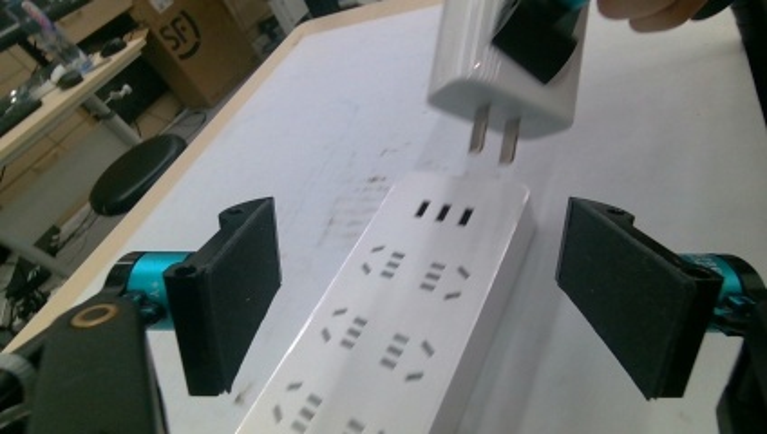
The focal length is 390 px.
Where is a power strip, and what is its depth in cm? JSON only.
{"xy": [378, 367], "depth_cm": 18.2}
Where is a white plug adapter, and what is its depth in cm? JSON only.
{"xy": [480, 80], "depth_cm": 11.6}
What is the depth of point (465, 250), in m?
0.21
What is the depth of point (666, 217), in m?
0.21
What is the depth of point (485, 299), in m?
0.18
